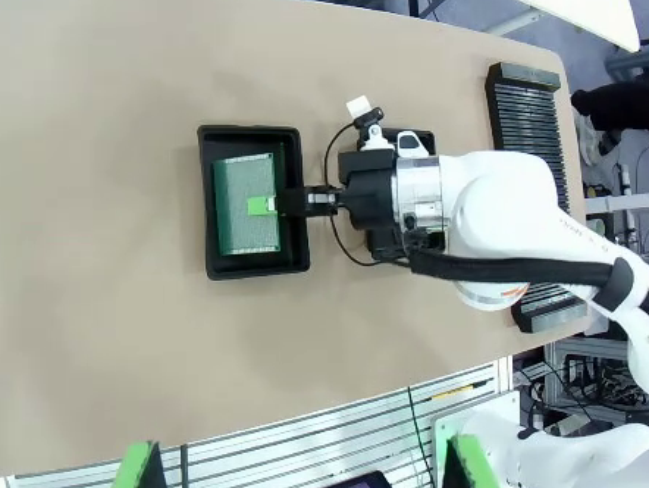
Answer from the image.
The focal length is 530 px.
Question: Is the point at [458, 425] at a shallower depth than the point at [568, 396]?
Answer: yes

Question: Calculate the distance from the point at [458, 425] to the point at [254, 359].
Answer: 536 mm

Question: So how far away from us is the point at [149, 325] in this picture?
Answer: 613 mm

